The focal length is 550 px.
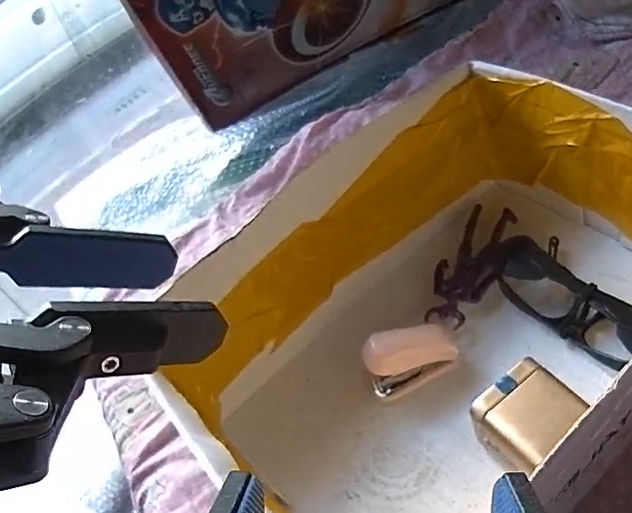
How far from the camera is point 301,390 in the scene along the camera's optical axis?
37.5cm

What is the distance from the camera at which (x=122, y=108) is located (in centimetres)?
380.3

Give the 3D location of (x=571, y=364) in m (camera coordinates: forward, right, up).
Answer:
(0.311, 0.159, -0.065)

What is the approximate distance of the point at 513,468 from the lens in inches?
11.06

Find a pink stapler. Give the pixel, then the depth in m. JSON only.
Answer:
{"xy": [410, 353], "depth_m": 0.327}

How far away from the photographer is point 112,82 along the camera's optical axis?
3.901m

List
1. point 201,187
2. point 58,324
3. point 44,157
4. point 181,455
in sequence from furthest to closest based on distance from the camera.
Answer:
point 44,157 > point 201,187 > point 181,455 > point 58,324

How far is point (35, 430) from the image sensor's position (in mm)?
86

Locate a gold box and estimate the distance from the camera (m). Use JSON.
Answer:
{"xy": [525, 416], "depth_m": 0.254}

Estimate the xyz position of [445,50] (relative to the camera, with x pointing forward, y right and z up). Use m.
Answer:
(0.615, 0.149, 0.253)

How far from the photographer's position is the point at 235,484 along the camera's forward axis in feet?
0.352

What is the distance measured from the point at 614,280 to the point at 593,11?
1.345ft

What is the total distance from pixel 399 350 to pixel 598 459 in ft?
0.462

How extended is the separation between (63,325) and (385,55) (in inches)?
25.08

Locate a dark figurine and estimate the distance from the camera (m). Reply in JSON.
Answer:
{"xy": [468, 269], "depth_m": 0.384}

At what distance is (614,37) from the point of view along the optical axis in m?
0.551

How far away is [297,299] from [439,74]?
358 millimetres

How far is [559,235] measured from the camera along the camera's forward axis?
1.253 ft

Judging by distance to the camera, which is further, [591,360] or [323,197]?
[323,197]

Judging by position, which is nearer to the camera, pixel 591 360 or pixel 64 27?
pixel 591 360
